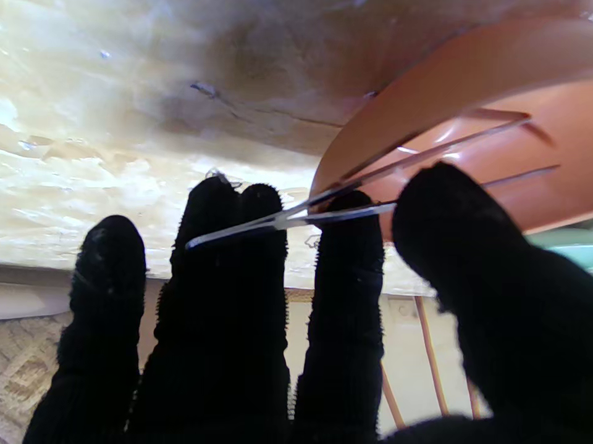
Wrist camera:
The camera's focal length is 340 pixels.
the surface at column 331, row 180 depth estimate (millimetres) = 102
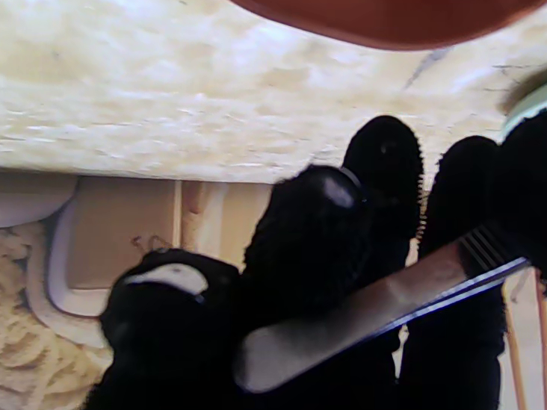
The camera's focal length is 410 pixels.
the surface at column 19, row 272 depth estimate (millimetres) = 362
